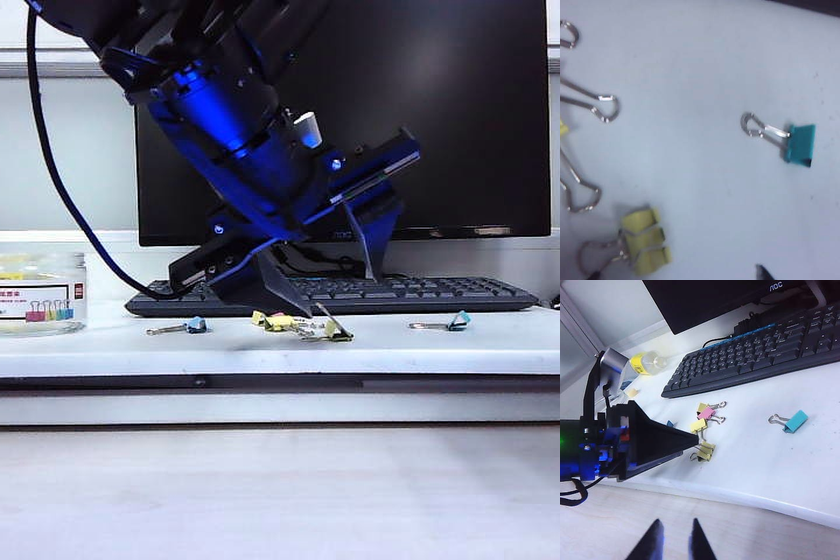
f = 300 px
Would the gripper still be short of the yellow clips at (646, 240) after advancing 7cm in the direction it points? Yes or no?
no
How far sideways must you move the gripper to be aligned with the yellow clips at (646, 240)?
left: 1.8cm
